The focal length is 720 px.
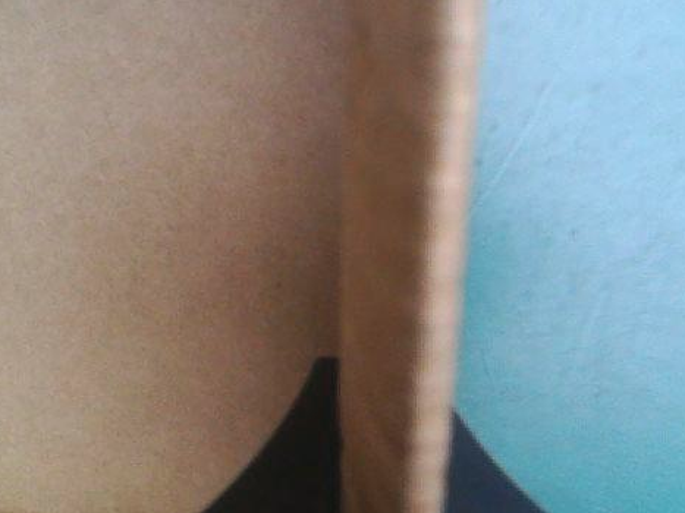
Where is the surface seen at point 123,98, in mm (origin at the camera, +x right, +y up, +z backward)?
(-54, 39, -180)

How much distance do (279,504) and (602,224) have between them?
135 millimetres

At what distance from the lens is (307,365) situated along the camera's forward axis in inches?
7.64

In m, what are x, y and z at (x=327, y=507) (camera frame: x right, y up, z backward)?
(-0.002, -0.027, -0.080)

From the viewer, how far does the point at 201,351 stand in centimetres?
19.5

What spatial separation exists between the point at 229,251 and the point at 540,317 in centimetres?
8.4

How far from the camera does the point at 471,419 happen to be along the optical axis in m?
0.202

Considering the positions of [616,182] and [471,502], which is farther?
[616,182]

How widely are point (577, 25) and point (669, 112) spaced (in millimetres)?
32

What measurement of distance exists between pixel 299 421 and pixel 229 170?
0.099m

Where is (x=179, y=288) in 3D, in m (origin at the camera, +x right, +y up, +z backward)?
(-0.043, -0.008, -0.192)

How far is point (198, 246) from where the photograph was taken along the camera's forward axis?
18.9 cm

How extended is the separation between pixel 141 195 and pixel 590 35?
0.118 meters

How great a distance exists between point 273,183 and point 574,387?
0.098m

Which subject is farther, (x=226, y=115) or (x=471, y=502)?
(x=226, y=115)

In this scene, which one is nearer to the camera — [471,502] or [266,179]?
[471,502]

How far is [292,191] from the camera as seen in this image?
0.184 metres

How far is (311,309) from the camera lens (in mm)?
191

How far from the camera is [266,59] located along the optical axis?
0.577 feet

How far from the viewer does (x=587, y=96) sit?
176 millimetres

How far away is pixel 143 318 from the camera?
19.4 centimetres
